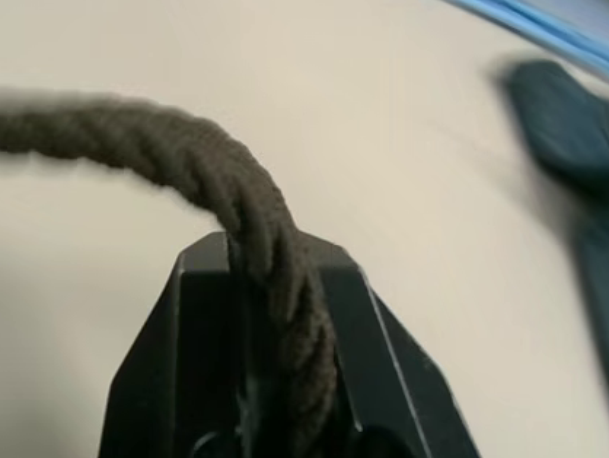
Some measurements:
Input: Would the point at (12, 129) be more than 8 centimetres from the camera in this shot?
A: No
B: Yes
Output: A
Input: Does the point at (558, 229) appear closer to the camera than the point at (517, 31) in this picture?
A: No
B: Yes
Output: B
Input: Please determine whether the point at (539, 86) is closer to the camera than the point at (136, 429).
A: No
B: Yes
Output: A
